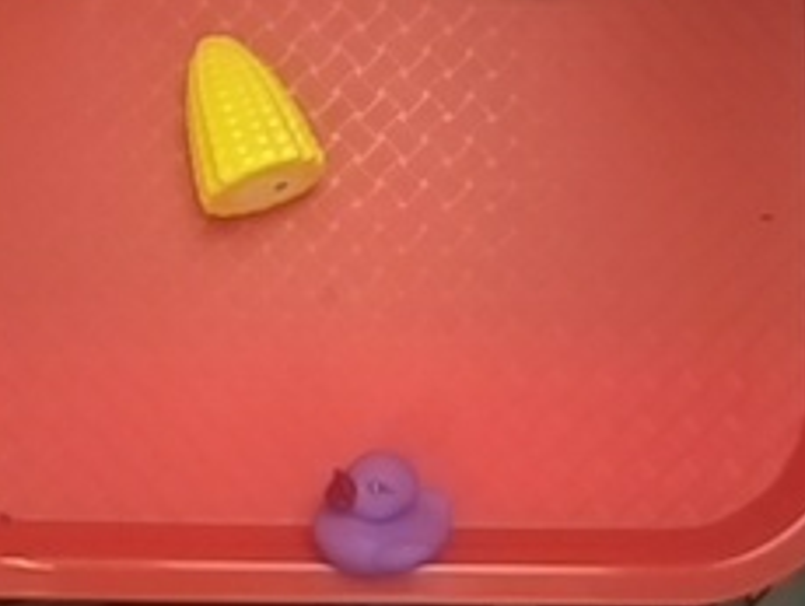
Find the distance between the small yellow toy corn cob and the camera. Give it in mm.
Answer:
266 mm
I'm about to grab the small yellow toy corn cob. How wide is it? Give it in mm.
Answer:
27 mm
